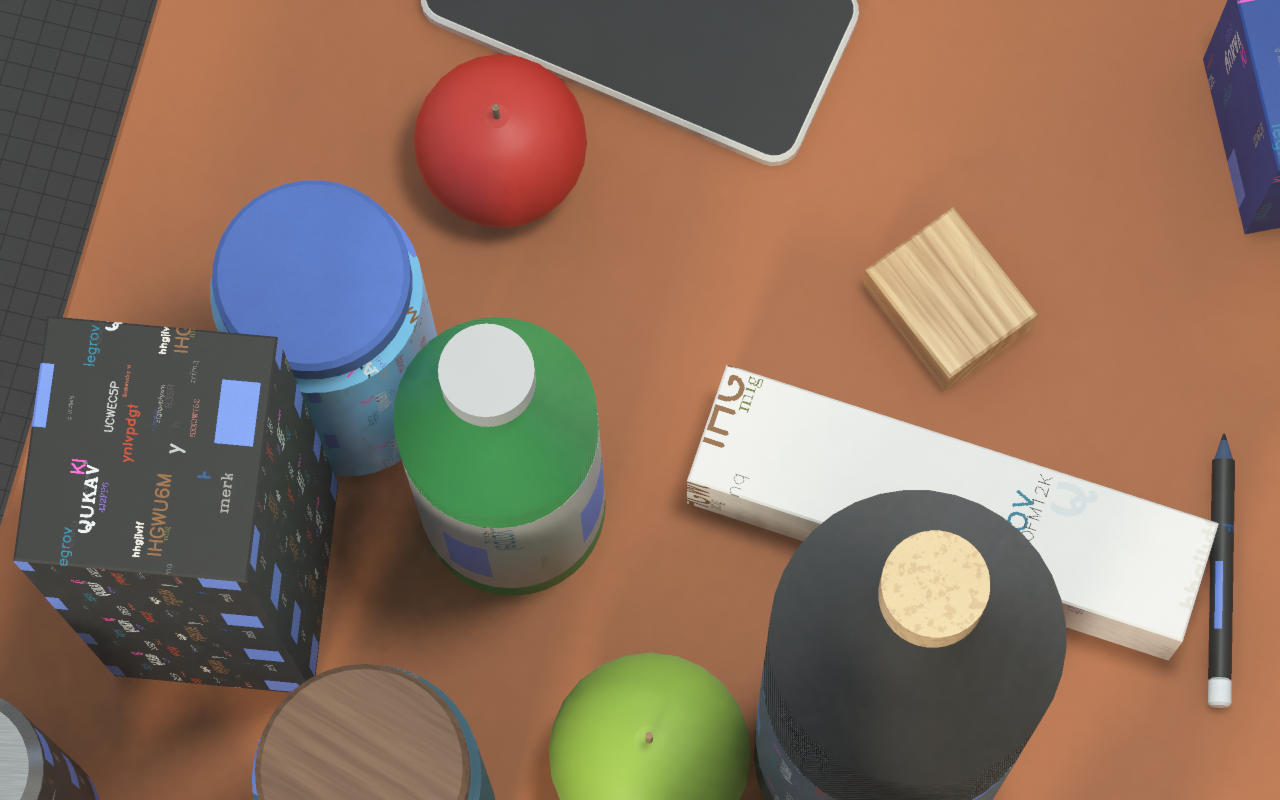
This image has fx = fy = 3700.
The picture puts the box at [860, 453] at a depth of 131 cm.
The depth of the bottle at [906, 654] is 104 cm.
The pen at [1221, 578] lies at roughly 133 cm from the camera.
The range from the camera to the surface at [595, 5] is 138 cm.
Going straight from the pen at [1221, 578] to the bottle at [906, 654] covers 31 cm.
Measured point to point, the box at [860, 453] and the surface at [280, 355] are 25 cm apart.
